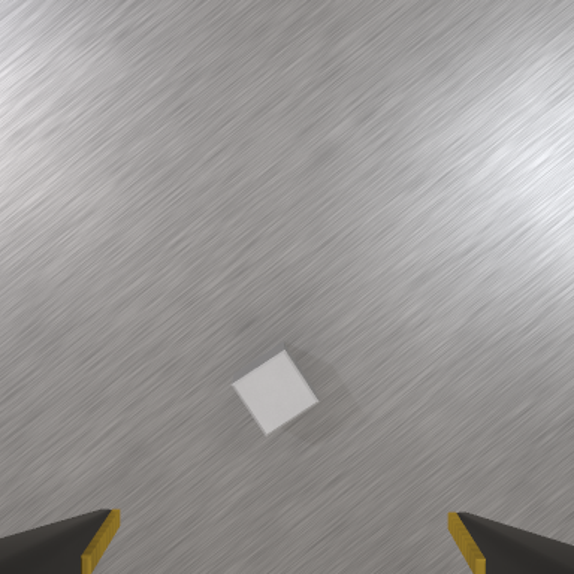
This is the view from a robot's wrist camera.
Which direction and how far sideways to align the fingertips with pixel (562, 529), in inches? Right by 5.9in.
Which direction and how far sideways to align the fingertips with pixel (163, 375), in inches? Left by 2.5in.
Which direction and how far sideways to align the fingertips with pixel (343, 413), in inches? Right by 1.2in.
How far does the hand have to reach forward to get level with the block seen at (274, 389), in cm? ~15.3cm.
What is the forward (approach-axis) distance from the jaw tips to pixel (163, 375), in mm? ~182mm.
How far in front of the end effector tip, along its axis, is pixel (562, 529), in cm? ~18.7cm.
